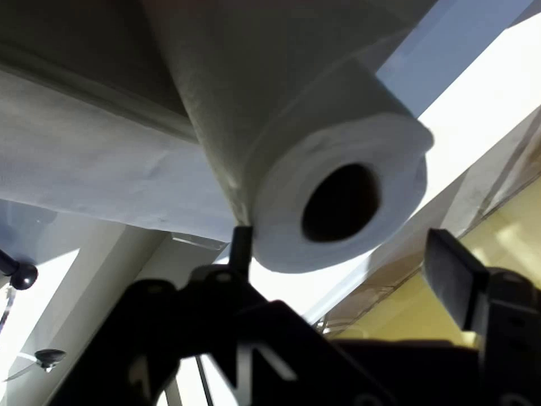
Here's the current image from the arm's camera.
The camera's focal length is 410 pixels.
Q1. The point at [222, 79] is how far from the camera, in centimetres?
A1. 17.6 centimetres or so.

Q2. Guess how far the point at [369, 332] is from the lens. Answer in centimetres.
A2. Roughly 414.2 centimetres from the viewpoint.

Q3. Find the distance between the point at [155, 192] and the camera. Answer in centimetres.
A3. 26.0 centimetres or so.

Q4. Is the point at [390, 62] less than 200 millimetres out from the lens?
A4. No

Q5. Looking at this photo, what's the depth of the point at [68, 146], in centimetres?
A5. Somewhere near 21.1 centimetres.

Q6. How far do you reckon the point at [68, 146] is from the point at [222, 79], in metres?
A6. Somewhere around 0.094 metres.

